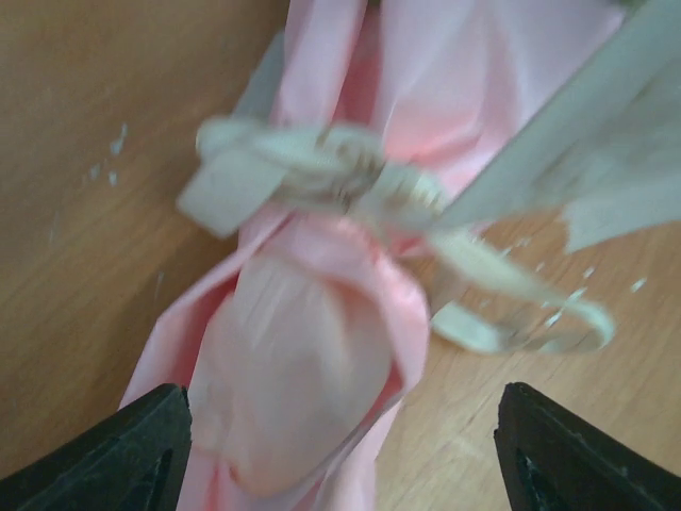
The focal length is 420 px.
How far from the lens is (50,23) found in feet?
0.70

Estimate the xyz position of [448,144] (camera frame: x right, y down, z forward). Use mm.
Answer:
(41, -41, 151)

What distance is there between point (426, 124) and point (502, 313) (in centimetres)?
11.9

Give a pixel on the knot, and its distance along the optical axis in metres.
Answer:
(330, 176), 0.137 metres

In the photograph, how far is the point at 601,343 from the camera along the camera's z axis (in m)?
0.22

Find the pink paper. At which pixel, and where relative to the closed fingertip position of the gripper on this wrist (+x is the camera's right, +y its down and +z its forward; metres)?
(309, 362), offset (-0.010, -0.002, 0.034)

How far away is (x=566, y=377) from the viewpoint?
0.21 meters

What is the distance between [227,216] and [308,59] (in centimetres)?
6.8

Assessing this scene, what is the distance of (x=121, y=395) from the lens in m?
0.18

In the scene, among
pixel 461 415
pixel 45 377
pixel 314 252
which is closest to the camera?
pixel 314 252

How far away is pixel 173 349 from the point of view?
0.528 feet

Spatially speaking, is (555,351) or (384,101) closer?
(384,101)

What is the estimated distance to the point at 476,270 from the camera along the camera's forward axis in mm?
147

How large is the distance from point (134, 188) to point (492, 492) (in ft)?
0.73

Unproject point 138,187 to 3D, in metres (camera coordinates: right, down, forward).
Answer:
(-0.097, -0.034, 0.202)

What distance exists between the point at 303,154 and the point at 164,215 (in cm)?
10.1

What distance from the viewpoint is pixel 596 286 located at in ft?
0.76

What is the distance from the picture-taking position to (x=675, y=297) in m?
0.24

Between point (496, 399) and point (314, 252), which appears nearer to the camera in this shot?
point (314, 252)
